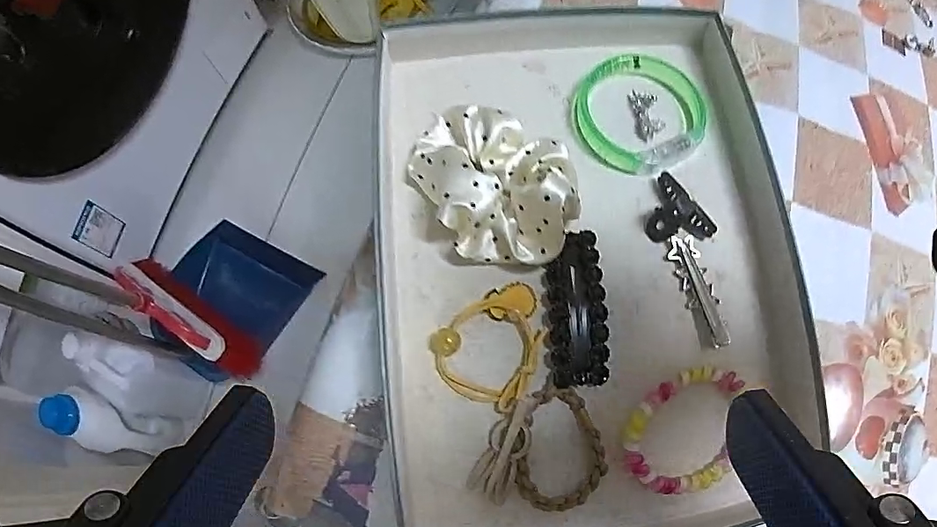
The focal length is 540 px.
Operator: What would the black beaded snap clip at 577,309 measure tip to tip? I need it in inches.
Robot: 3.2
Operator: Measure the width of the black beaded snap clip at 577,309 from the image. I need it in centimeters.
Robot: 3.0
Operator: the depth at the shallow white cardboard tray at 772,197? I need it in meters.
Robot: 0.270
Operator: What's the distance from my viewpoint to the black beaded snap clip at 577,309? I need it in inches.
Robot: 10.5
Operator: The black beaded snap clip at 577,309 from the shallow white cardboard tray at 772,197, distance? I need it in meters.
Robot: 0.125
